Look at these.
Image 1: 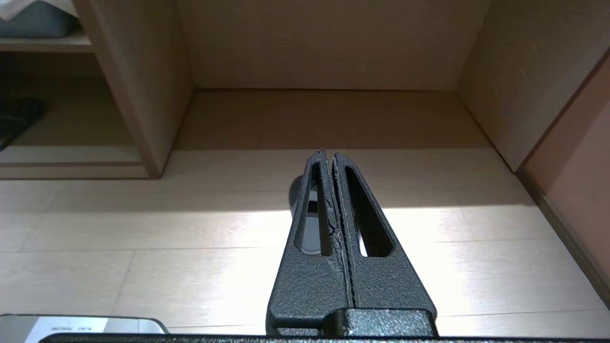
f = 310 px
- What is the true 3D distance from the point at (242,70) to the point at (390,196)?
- Approx. 79.2 cm.
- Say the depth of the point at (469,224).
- Approx. 88.6 cm.
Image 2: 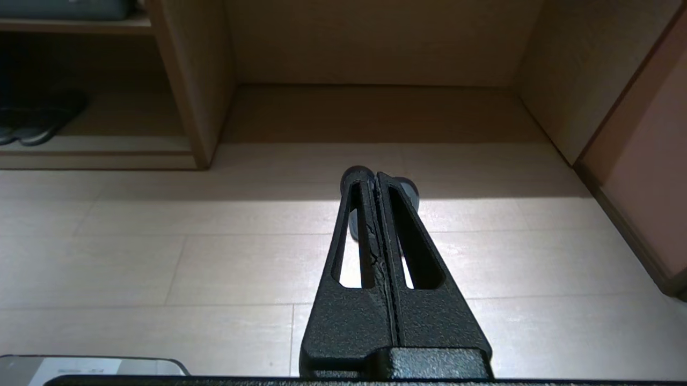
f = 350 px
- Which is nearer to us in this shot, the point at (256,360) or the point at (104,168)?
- The point at (256,360).
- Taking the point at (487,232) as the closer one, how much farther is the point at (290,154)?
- Approx. 19.2 cm.
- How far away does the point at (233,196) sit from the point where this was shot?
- Approx. 99.4 cm.
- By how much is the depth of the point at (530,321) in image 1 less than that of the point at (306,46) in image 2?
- 62.0 cm.
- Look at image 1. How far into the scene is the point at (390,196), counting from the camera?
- Approx. 94.8 cm.
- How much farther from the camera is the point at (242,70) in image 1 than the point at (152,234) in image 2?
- 37.9 cm.
